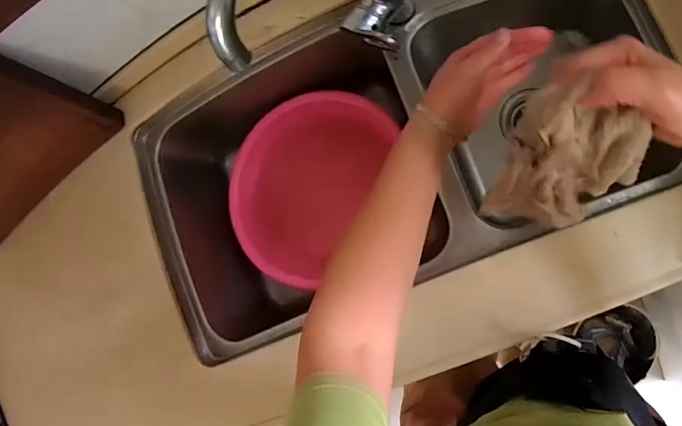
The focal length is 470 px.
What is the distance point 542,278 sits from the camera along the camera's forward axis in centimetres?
46.0

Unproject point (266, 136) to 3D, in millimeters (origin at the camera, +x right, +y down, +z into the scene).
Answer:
(-118, -120, 712)

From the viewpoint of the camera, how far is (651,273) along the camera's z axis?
1.394ft

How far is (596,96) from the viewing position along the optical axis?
0.735 feet

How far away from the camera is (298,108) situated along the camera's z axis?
698 mm

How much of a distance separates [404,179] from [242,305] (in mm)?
429

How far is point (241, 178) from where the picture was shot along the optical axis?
2.394 feet

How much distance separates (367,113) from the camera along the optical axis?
2.173 ft

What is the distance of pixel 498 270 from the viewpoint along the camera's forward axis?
0.475m

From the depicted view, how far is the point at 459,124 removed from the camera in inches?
15.26

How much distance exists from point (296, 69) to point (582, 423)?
706 millimetres

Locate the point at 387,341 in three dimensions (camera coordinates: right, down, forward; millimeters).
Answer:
(33, 95, 334)

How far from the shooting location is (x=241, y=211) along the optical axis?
2.401 feet

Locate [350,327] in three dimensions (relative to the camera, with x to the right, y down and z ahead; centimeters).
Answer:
(0.6, 8.1, 32.3)
